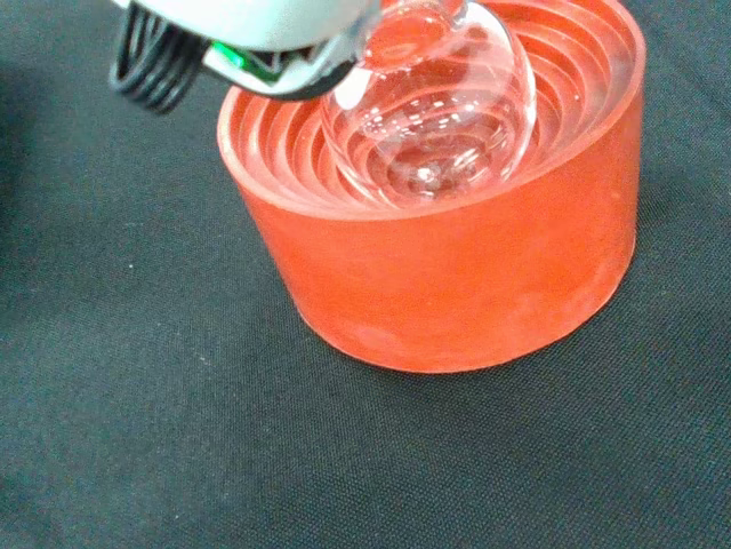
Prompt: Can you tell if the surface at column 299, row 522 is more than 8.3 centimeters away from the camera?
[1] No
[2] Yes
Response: [2]

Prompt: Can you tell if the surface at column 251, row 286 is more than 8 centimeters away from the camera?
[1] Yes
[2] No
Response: [1]

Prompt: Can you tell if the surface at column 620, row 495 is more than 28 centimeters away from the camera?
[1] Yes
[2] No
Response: [2]

